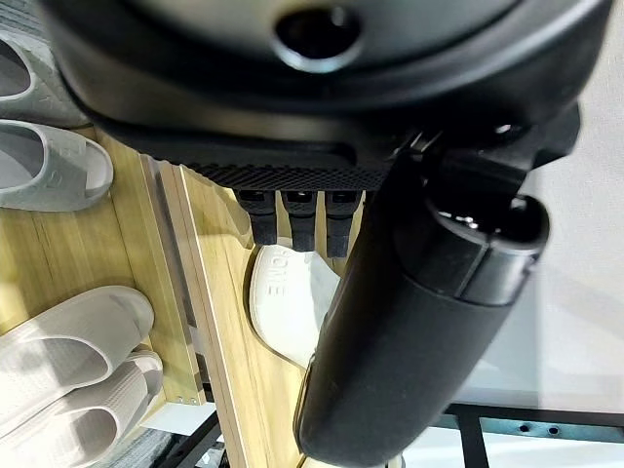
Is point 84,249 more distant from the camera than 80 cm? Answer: No.
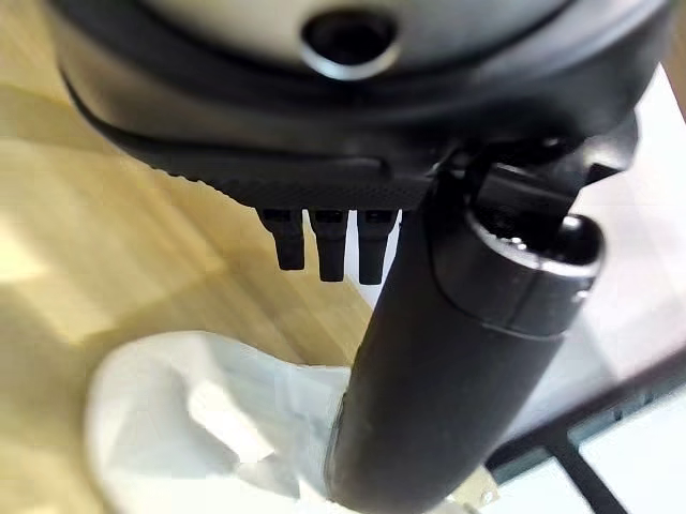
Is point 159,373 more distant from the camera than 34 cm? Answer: No.
